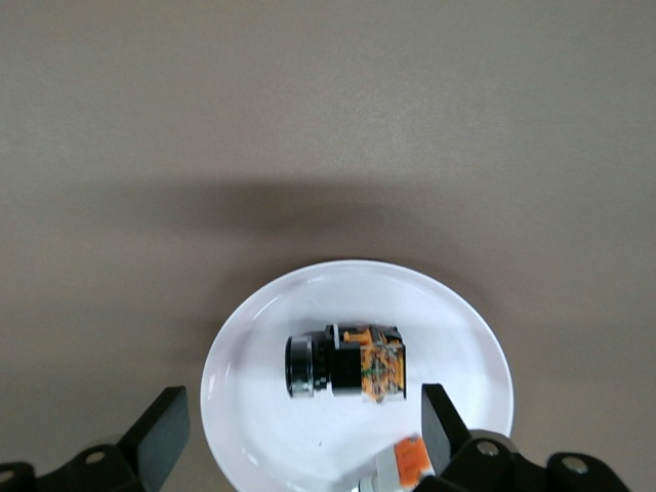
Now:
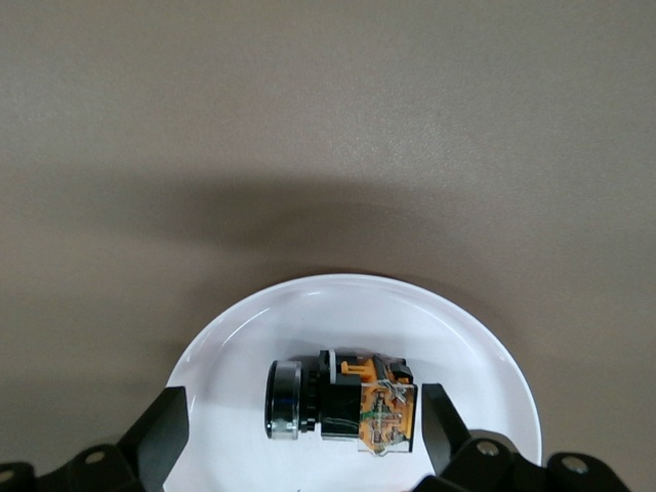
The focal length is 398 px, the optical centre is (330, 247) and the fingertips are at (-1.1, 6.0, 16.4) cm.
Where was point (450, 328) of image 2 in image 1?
[431, 298]
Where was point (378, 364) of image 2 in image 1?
[374, 332]
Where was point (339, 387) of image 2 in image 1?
[342, 352]
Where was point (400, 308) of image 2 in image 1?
[389, 285]
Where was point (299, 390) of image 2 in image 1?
[311, 357]
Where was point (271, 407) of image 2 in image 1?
[290, 373]
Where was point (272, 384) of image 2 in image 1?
[289, 355]
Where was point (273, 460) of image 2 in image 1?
[296, 418]
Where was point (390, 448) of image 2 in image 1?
[388, 397]
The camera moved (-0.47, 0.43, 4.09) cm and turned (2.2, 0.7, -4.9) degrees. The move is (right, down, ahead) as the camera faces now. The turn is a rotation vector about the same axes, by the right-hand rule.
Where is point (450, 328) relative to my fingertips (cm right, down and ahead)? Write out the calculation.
In image 1: (431, 298)
Lens distortion: small
Corrected for the turn = (431, 298) rotated by (-2.2, -0.7, 4.9) degrees = (421, 322)
Shift in x = 421 - 450 = -29 px
Pixels from centre = 421 - 330 = 91 px
Depth = (focal length * move right - pixels from centre * move ahead) / shift = (398 * (-0.47) - 91 * 4.09) / (-29) = (-187.06 - 372.19) / (-29) = -559.25 / (-29) = 19.3 cm
Right of the camera = (x - centre x) * depth / focal length = (450 - 330) * 19.3 / 398 = 5.8 cm
Down from the camera = (y - centre y) * depth / focal length = (328 - 247) * 19.3 / 398 = 3.9 cm
Offset = (right, down, depth) - fingertips = (5.8, 3.9, 19.3) - (-1.1, 6.0, 16.4) = (6.9, -2.1, 2.9) cm
Is that point where the fingertips would close? no
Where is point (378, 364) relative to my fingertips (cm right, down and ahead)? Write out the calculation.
In image 1: (374, 332)
Lens distortion: small
Corrected for the turn = (374, 332) rotated by (-2.2, -0.7, 4.9) degrees = (361, 351)
Shift in x = 361 - 378 = -17 px
Pixels from centre = 361 - 330 = 31 px
Depth = (focal length * move right - pixels from centre * move ahead) / shift = (398 * (-0.47) - 31 * 4.09) / (-17) = (-187.06 - 126.79) / (-17) = -313.85 / (-17) = 18.5 cm
Right of the camera = (x - centre x) * depth / focal length = (378 - 330) * 18.5 / 398 = 2.2 cm
Down from the camera = (y - centre y) * depth / focal length = (364 - 247) * 18.5 / 398 = 5.4 cm
Offset = (right, down, depth) - fingertips = (2.2, 5.4, 18.5) - (-1.1, 6.0, 16.4) = (3.3, -0.6, 2.1) cm
Is that point where the fingertips would close? no
